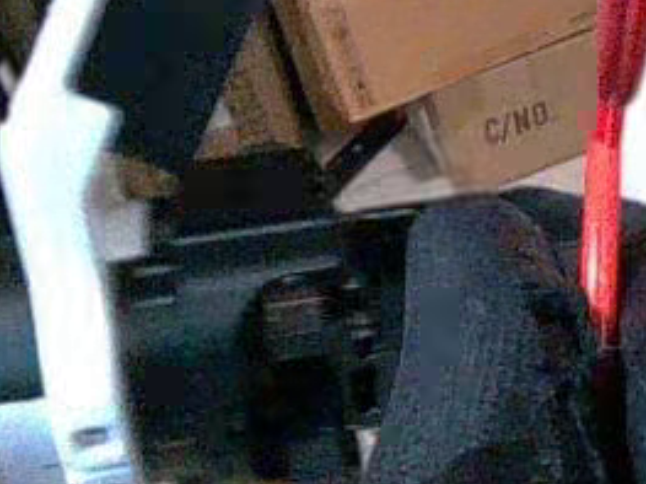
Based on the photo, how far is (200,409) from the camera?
0.175 meters

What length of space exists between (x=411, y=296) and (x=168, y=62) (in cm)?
8.5

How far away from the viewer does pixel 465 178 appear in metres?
1.419

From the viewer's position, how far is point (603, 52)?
0.261ft

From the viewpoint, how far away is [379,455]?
6.8cm

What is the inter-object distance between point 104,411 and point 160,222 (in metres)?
0.034

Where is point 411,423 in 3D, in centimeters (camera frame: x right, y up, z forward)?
(0.6, -1.2, 6.8)

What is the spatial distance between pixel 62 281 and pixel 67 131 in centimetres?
2.4

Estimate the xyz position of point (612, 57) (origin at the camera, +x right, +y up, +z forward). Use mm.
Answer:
(24, 15, 79)

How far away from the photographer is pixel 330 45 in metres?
1.288

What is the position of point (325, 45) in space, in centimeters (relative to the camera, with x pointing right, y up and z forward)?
(0.5, 25.5, 129.4)

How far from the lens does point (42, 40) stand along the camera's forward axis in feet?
0.502

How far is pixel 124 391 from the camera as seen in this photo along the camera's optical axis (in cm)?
17.1

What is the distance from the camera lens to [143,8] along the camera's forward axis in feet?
0.489

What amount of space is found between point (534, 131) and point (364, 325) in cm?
126.8

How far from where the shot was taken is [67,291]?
0.165m

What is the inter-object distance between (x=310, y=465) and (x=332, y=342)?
0.079 feet

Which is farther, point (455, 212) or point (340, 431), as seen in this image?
point (340, 431)

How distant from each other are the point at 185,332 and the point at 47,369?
21 mm

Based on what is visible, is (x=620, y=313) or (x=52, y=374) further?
(x=52, y=374)
